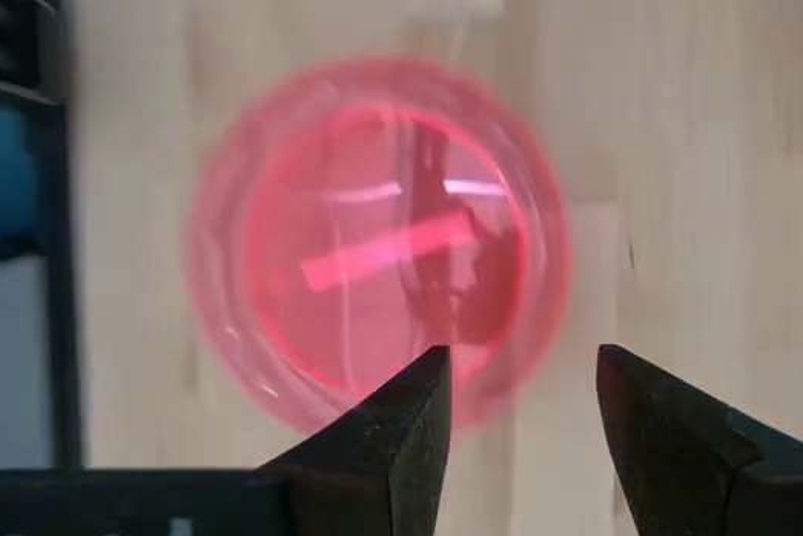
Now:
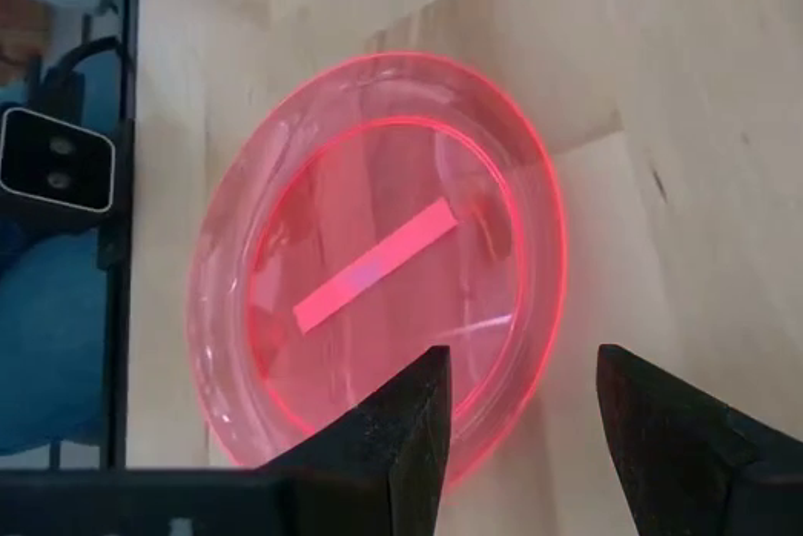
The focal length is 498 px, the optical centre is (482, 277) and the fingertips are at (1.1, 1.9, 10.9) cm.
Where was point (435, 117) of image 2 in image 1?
[467, 138]
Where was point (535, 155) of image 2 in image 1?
[552, 202]
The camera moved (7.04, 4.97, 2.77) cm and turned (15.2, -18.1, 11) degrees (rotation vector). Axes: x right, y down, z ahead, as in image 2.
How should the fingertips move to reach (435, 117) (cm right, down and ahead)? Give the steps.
Match in image 1: (467, 138)
Lens distortion: small
Without the rotation = (467, 138) rotated by (-15.2, 18.1, -11) degrees = (612, 262)
Parallax in x = 612 - 435 = 177 px
Pixels from centre = 612 - 482 = 130 px
Depth = (focal length * move right - pixels from centre * move ahead) / parallax = (498 * 7.04 - 130 * 2.77) / 177 = (3505.92 - 360.1) / 177 = 3145.82 / 177 = 17.8 cm
Right of the camera = (x - centre x) * depth / focal length = (435 - 482) * 17.8 / 498 = -1.7 cm
Down from the camera = (y - centre y) * depth / focal length = (117 - 277) * 17.8 / 498 = -5.7 cm
Offset = (right, down, depth) - fingertips = (-1.7, -5.7, 17.8) - (1.1, 1.9, 10.9) = (-2.8, -7.6, 6.9) cm
Between the fingers? no
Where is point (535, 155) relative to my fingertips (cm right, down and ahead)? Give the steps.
Match in image 1: (552, 202)
Lens distortion: small
Without the rotation = (552, 202) rotated by (-15.2, 18.1, -11) degrees = (720, 305)
Parallax in x = 720 - 535 = 185 px
Pixels from centre = 720 - 482 = 238 px
Depth = (focal length * move right - pixels from centre * move ahead) / parallax = (498 * 7.04 - 238 * 2.77) / 185 = (3505.92 - 659.26) / 185 = 2846.66 / 185 = 15.4 cm
Right of the camera = (x - centre x) * depth / focal length = (535 - 482) * 15.4 / 498 = 1.6 cm
Down from the camera = (y - centre y) * depth / focal length = (155 - 277) * 15.4 / 498 = -3.8 cm
Offset = (right, down, depth) - fingertips = (1.6, -3.8, 15.4) - (1.1, 1.9, 10.9) = (0.5, -5.7, 4.5) cm
Between the fingers? no
